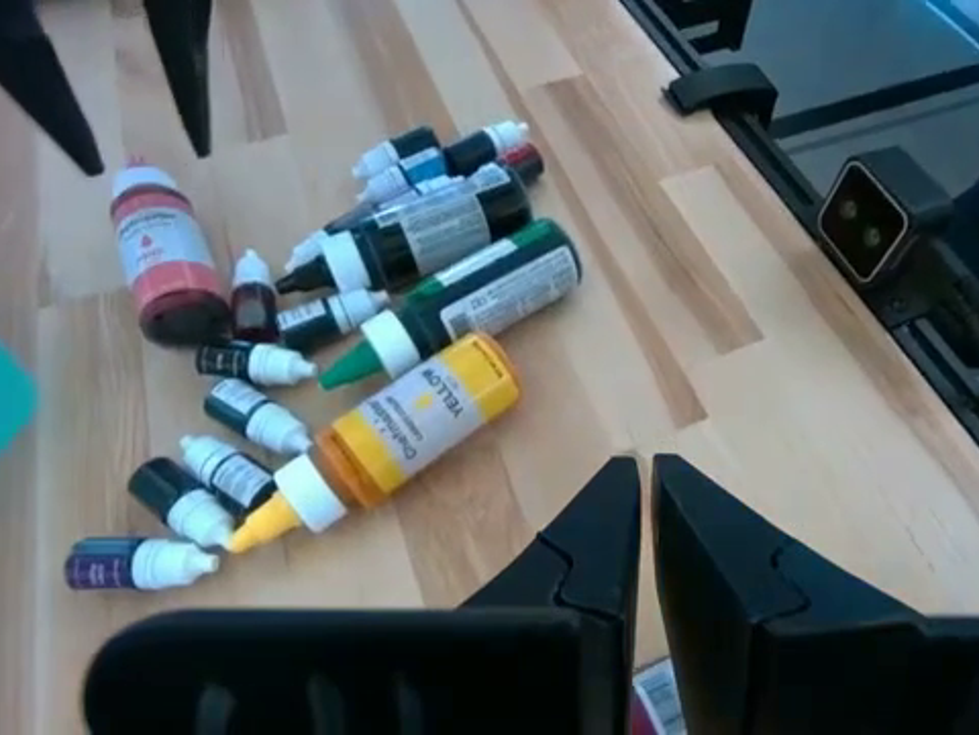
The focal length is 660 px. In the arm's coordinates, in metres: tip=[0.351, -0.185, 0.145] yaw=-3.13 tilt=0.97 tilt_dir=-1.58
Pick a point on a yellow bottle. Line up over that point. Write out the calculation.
Yellow bottle: pixel (457, 390)
Where the gripper would land: (609, 677)
Gap right in the picture ≈ -0.058 m
Gap up in the picture ≈ 0.094 m
Picture right, in the arm's axes = (cos(yaw), sin(yaw)) = (cos(-3.13), sin(-3.13)) = (-1.000, -0.012)
Picture up, in the arm's axes = (-sin(yaw), cos(yaw)) = (0.012, -1.000)
Move = gap right · picture right + gap up · picture up = -0.058 · (-1.000, -0.012) + 0.094 · (0.012, -1.000) = (0.059, -0.093) m
New position = tip + move = (0.351, -0.185) + (0.059, -0.093) = (0.410, -0.278) m
Length of the move = √(0.059² + (-0.093)²) = 0.110 m
Lined up before moving (within 0.02 m)? 0.110 ≥ 0.02, so no
